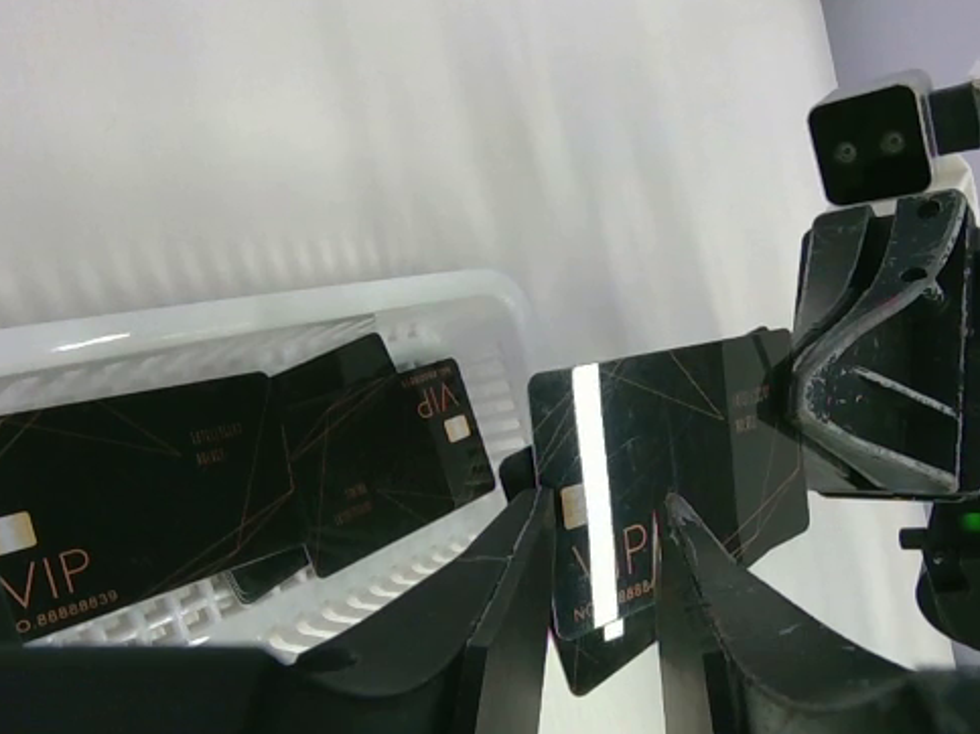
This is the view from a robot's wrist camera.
How far should the end effector advance along its axis to be level with the black credit card at pixel (x=116, y=501)? Roughly is fine. Say it as you would aloud.

three centimetres

teleop check: sideways distance from claw to the black credit card at pixel (x=116, y=501)? Roughly is fine. Say it as you would aloud.

left: twelve centimetres

